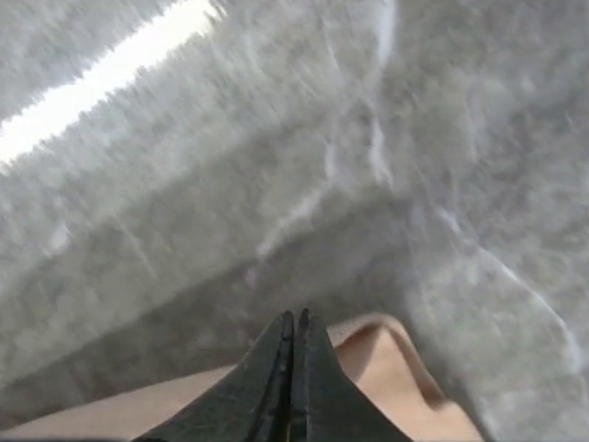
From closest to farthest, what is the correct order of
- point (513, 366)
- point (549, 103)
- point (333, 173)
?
point (549, 103)
point (333, 173)
point (513, 366)

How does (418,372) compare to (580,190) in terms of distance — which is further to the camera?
(418,372)

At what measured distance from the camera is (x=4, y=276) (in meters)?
0.253

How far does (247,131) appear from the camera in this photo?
8.37 inches

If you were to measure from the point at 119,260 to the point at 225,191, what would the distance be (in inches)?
2.03

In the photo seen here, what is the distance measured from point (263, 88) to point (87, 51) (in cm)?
5.8

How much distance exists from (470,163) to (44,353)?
0.610 ft

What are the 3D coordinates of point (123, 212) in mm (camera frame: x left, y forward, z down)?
(61, 233, -3)

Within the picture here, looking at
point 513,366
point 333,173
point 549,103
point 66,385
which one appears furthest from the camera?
point 66,385

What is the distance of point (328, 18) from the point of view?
0.194 meters

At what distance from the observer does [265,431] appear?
0.083 meters

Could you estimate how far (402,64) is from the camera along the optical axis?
19.6cm

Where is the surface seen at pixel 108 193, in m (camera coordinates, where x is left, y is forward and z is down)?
(0.066, 0.230, -0.010)

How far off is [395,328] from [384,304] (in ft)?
0.035

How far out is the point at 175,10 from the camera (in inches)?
7.88

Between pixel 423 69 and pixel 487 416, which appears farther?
pixel 487 416

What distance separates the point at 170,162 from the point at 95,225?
4.0 centimetres

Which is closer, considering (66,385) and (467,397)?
(467,397)

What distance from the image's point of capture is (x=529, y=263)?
21.7 centimetres

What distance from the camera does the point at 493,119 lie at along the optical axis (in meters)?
0.198

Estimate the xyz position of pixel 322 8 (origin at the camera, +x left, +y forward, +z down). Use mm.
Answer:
(-8, 193, -63)

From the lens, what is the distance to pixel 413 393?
24.4 centimetres

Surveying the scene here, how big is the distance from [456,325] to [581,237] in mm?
54
